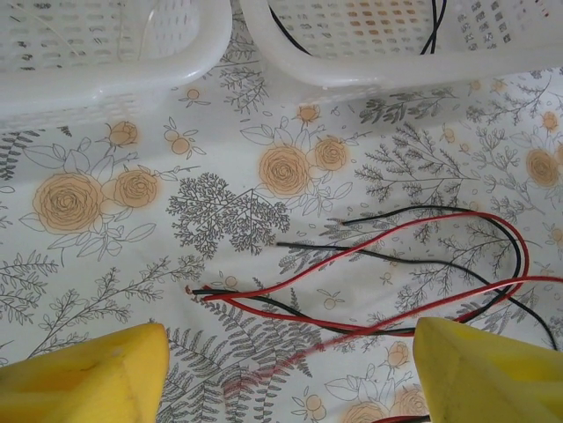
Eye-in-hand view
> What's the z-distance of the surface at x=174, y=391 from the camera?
21.2 centimetres
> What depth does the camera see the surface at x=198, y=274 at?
23.0 centimetres
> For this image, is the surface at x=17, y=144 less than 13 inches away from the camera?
yes
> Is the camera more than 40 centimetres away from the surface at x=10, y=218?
no
